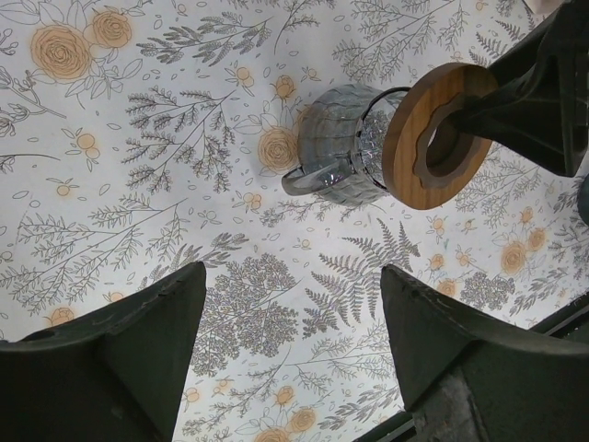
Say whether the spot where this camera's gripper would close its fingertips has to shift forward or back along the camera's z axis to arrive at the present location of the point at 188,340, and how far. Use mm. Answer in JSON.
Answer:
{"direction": "back", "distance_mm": 24}

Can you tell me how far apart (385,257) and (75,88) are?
0.318 m

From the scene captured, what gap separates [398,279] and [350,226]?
9.51 inches

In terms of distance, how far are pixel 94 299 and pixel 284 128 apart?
0.726 ft

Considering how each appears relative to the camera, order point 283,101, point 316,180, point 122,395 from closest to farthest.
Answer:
point 122,395 < point 316,180 < point 283,101

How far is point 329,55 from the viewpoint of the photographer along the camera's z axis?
330 mm

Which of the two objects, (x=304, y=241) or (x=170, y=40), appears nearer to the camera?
(x=170, y=40)

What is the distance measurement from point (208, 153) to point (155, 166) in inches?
1.76

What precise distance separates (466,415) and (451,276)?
1.220 feet

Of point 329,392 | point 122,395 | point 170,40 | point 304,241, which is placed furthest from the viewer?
point 329,392

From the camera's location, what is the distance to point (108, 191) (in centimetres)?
29.0

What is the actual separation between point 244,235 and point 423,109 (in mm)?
188

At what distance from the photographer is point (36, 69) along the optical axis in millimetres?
263

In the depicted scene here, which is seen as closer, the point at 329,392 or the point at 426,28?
the point at 426,28

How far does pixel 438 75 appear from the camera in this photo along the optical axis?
0.212 metres

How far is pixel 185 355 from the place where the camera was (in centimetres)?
12.3

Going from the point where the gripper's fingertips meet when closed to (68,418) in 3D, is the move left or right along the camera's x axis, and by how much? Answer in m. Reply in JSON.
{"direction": "left", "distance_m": 0.039}

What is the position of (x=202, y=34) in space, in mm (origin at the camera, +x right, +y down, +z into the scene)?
(-77, -157, 294)

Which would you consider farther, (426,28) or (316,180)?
(426,28)

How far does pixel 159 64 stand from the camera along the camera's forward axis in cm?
28.8

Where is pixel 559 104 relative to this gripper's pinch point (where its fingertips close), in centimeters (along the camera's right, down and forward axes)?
(13.1, -7.8, 2.4)

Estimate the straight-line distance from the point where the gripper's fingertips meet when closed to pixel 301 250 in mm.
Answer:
203

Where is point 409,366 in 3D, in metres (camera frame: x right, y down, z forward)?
(0.035, 0.044, 0.111)

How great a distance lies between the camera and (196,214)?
31.5 cm

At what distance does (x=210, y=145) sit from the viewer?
0.310m

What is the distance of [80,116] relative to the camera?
276 millimetres

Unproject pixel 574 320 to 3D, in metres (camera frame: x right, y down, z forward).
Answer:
(0.392, 0.136, 0.499)
